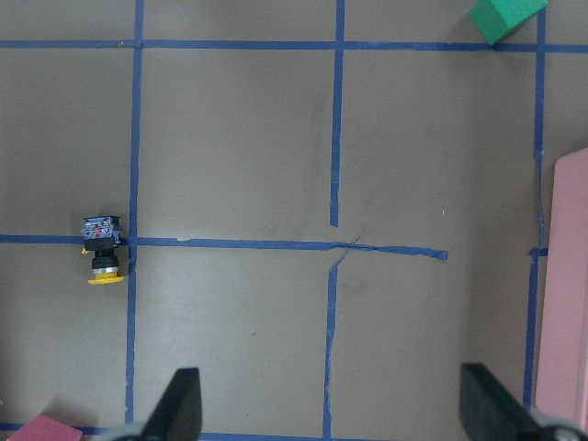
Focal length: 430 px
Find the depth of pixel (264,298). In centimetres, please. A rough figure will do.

around 51 centimetres

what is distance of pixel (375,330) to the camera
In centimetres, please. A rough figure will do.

around 51 centimetres

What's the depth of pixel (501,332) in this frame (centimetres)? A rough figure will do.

around 50 centimetres

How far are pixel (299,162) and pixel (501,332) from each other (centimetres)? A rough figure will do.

around 31 centimetres

